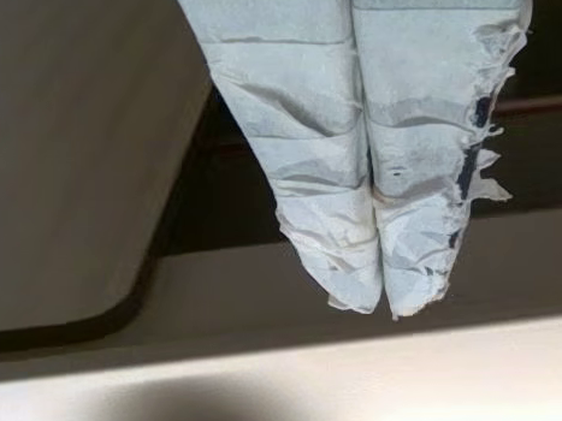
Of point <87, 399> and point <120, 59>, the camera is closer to point <87, 399>.
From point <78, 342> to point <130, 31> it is 17.0 in.
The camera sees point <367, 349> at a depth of 14.8 in.
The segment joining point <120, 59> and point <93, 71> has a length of 1.1 in.
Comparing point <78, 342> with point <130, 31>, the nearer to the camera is point <78, 342>.
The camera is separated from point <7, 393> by 16.7 in.
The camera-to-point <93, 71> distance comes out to 29.0 in.
